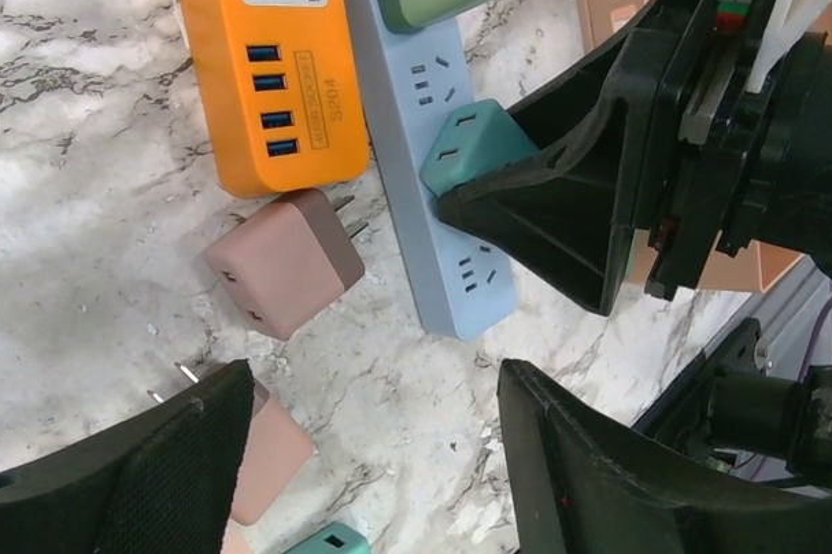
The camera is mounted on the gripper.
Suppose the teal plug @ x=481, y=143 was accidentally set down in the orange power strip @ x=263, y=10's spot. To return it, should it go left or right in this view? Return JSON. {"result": "right"}
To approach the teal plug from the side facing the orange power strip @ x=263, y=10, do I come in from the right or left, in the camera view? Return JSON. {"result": "left"}
